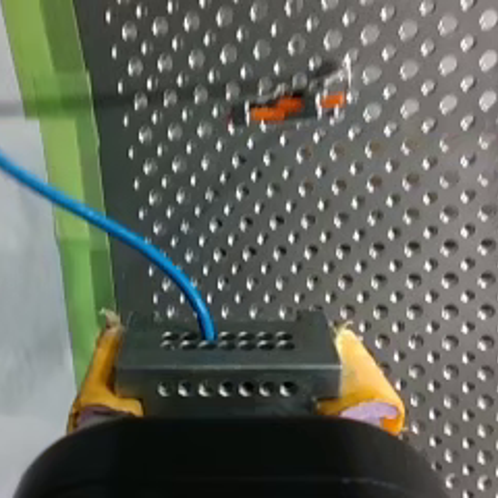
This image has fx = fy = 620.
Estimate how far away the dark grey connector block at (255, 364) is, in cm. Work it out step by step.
True size ≈ 4.0 cm
Edge pixels: (115, 364), (339, 364)
Size in the image = 339 − 115 = 224 px
Distance from the camera = focal length × true size / size in the image = 620 × 4.0 / 224 = 11.1 cm
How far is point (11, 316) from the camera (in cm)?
48.5
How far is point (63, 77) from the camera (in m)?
0.400
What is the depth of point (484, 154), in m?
0.345
